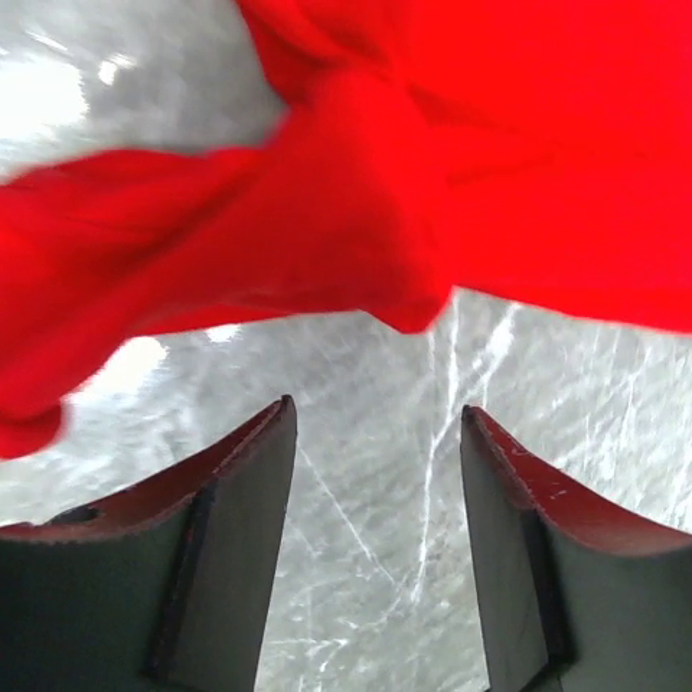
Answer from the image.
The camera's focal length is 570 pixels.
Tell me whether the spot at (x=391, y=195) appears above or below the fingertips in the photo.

The spot at (x=391, y=195) appears above the fingertips in the photo.

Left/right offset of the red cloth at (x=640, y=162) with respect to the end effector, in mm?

About 119 mm right.

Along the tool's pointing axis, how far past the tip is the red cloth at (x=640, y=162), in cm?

Approximately 16.0 cm.

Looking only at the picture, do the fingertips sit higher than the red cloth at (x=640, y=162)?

No.

